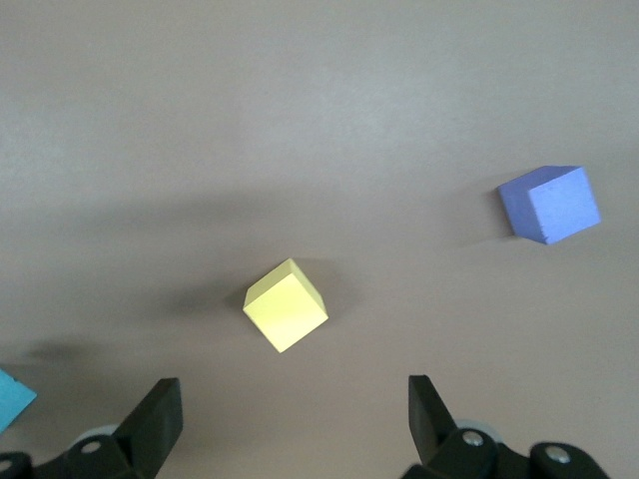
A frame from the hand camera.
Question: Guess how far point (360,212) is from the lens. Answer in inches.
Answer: 16.7 inches or so.

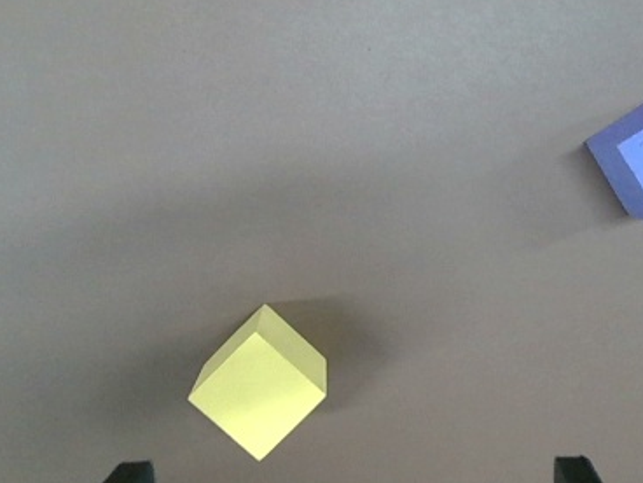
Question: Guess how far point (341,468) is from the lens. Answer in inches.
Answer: 19.5 inches or so.

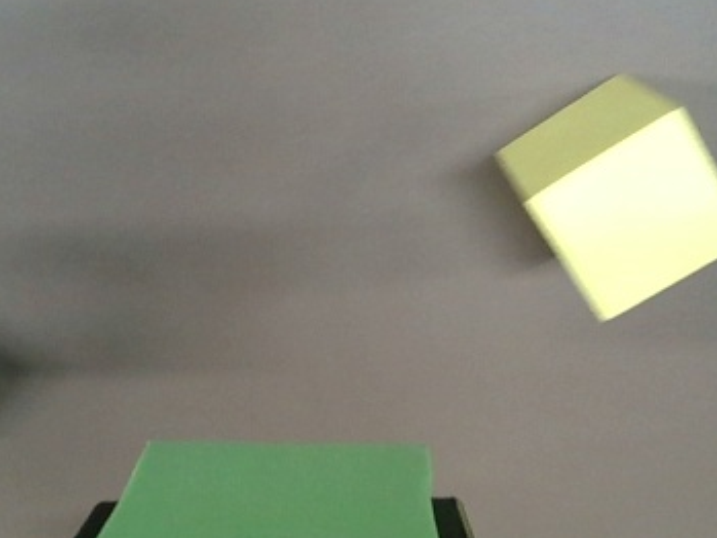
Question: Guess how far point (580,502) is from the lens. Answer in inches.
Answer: 16.6 inches or so.

